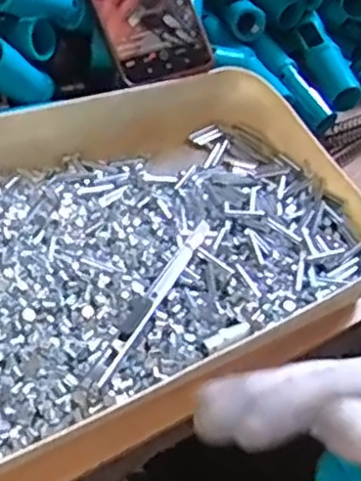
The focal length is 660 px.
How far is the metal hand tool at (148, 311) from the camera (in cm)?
39.3
